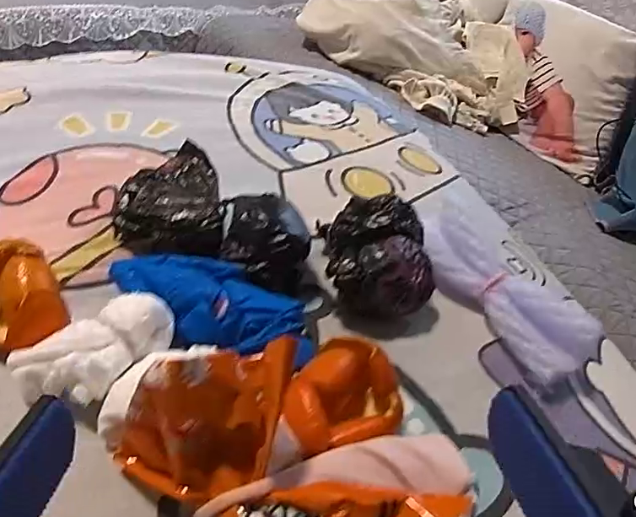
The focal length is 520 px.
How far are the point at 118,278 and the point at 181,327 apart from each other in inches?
1.76

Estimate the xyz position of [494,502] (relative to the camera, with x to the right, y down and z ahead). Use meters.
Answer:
(0.086, 0.116, 0.219)

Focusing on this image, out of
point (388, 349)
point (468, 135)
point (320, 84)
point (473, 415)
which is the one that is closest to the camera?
point (473, 415)

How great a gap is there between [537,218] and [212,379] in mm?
731

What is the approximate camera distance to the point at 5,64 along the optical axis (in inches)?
18.10

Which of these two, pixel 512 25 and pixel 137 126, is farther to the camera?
pixel 512 25

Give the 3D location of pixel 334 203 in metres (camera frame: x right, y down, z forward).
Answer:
(0.013, -0.041, 0.393)

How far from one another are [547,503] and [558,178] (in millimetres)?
998

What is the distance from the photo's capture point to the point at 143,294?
9.30 inches

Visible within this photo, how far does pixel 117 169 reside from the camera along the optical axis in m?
0.36

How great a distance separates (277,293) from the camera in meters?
0.29

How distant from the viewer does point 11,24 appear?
100.6 centimetres

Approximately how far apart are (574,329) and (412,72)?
872 millimetres

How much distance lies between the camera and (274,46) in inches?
43.74

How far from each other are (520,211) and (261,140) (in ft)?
1.63

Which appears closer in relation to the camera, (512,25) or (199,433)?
(199,433)

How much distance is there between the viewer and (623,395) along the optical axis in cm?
29.8

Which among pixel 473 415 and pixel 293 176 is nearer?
pixel 473 415

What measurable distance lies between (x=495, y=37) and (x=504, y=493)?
109.0 cm

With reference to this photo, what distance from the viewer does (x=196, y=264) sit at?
10.79 inches

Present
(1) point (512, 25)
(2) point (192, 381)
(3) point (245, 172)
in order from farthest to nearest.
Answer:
(1) point (512, 25)
(3) point (245, 172)
(2) point (192, 381)

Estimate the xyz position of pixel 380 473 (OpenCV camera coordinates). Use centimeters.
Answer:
(2.5, 8.3, 18.8)

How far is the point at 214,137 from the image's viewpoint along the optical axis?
0.43 m
